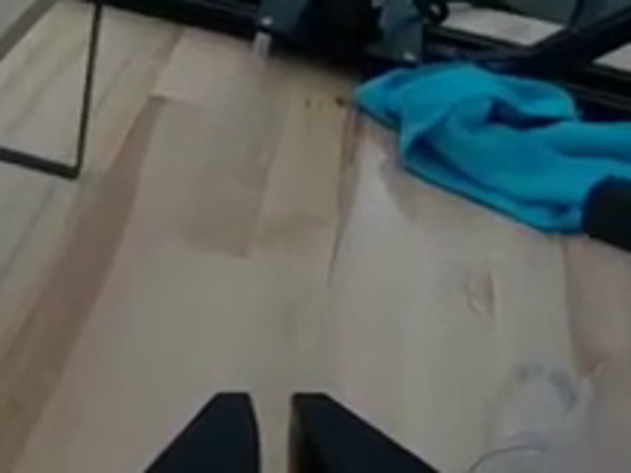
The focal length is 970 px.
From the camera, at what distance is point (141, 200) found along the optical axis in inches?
21.89

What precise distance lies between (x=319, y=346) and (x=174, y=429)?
0.10m

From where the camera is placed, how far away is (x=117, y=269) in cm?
50.3

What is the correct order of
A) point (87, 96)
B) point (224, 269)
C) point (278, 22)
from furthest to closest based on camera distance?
point (278, 22) → point (87, 96) → point (224, 269)

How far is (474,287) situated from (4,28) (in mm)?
310

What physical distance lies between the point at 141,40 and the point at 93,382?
36.2 centimetres

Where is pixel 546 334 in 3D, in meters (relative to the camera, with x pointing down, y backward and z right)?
(0.055, -0.551, 0.125)

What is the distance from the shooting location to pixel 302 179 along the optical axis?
61.7cm

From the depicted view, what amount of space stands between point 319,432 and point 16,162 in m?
0.50

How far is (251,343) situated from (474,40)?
16.35 inches

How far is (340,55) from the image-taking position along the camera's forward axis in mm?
743

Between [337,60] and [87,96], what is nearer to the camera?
[87,96]

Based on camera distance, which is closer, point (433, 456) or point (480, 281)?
point (433, 456)

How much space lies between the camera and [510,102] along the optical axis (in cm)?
68.7

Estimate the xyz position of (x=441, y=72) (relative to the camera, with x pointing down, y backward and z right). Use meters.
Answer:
(-0.114, -0.700, 0.086)

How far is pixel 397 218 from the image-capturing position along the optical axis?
23.92 inches

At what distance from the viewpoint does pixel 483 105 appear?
26.54 inches

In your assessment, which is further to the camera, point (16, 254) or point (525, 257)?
point (525, 257)

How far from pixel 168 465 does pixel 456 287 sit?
19.30 inches

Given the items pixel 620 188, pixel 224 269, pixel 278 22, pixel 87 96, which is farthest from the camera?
pixel 278 22

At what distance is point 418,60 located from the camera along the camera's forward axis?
74.2cm

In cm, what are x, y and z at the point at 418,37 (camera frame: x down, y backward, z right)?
(-15.2, -76.2, 7.6)

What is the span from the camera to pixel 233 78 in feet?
2.32
